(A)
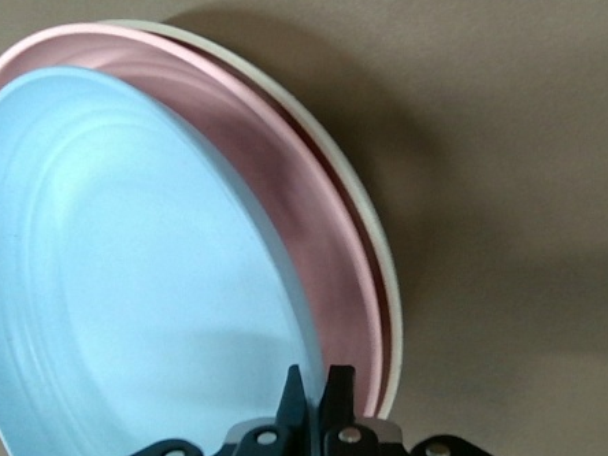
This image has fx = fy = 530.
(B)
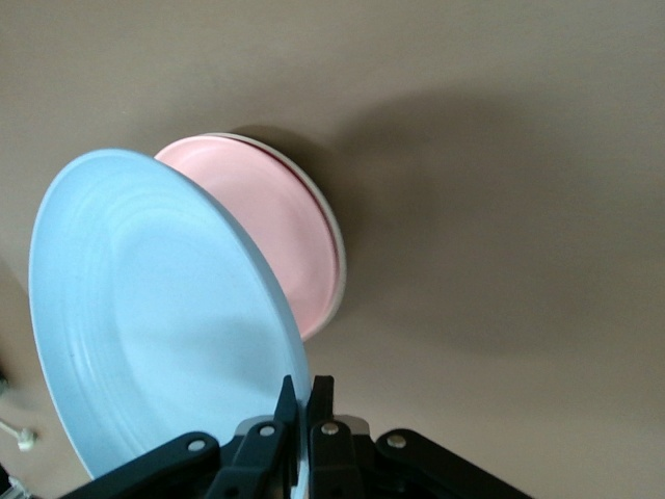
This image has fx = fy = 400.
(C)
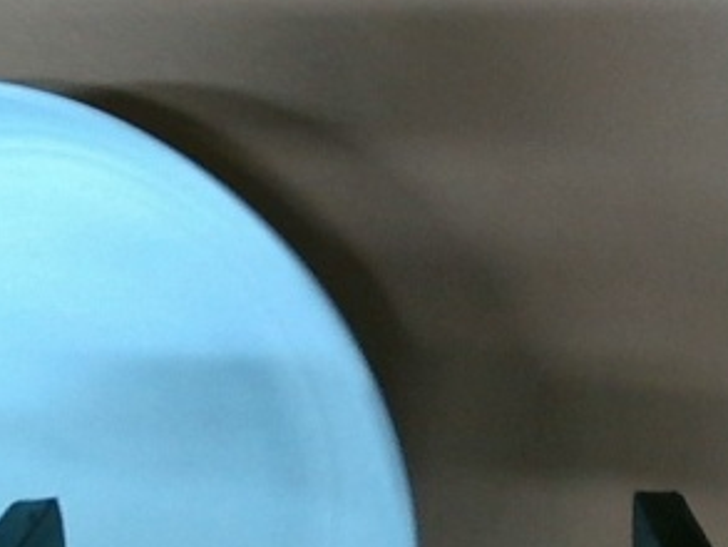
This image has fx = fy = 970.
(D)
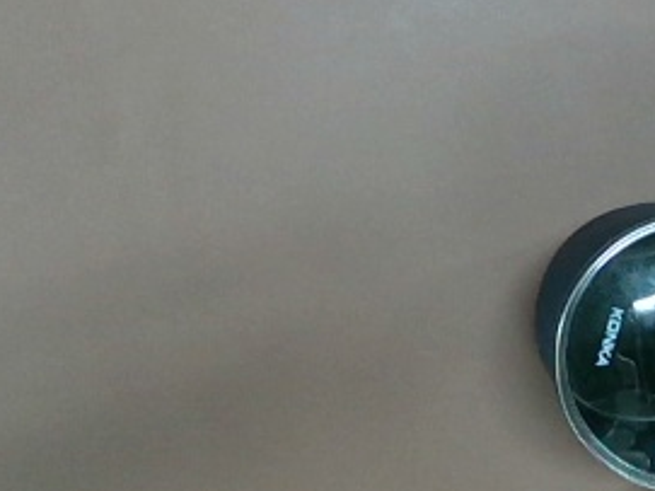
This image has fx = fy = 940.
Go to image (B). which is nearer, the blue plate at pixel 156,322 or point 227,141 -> The blue plate at pixel 156,322.
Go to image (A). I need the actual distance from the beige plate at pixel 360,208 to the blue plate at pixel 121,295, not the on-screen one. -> 10.8 centimetres.
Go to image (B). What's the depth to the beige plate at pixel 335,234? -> 29.8 centimetres.
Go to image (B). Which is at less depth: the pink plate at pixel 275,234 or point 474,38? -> Point 474,38.
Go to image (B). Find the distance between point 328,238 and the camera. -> 29.9 centimetres.
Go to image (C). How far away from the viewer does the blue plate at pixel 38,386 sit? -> 25.5 centimetres.
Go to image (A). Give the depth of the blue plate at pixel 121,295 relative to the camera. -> 21.6 centimetres.
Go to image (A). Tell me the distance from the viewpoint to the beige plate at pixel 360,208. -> 16.3 centimetres.
